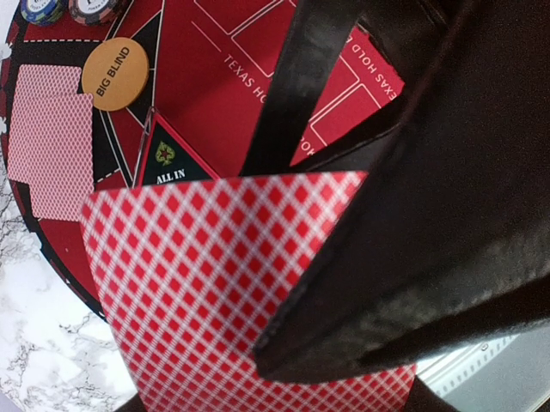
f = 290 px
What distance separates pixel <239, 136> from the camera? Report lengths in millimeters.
172 mm
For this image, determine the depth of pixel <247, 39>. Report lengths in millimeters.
156 mm
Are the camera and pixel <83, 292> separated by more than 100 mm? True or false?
True
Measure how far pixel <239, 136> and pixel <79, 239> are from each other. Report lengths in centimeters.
14.0 cm
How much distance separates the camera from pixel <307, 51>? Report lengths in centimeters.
5.9 cm
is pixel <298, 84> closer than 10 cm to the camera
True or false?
True
